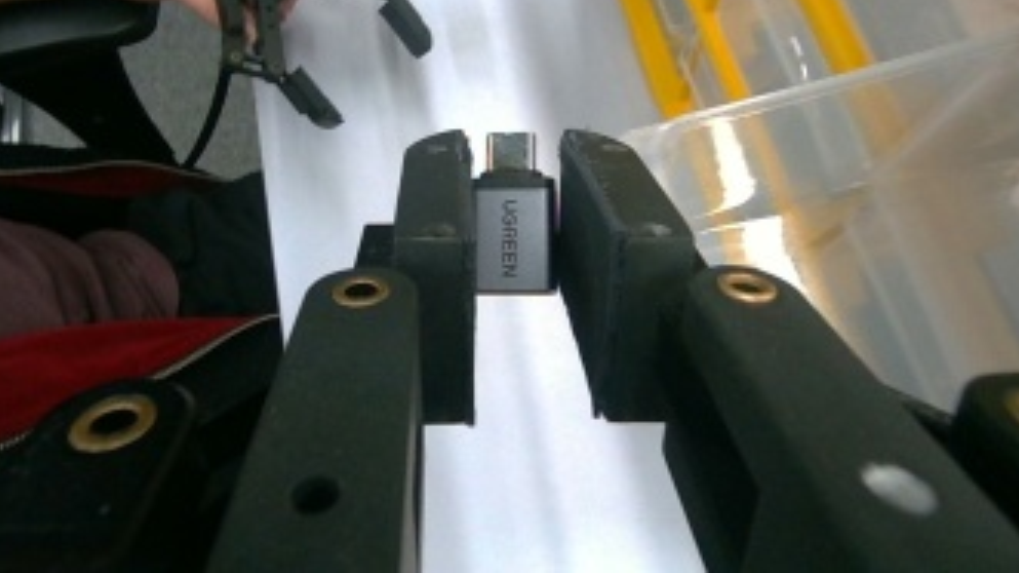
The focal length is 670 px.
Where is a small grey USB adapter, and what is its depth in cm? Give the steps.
Location: (509, 189)
Opposite edges: (515, 134), (515, 291)
Size in pixels = 291 − 134 = 157 px
Real size ≈ 2.4 cm
Distance from the camera = focal length × real size / size in pixels = 670 × 2.4 / 157 = 10.2 cm
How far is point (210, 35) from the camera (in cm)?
136.9
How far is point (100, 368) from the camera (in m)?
0.379
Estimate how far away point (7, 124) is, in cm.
132.5
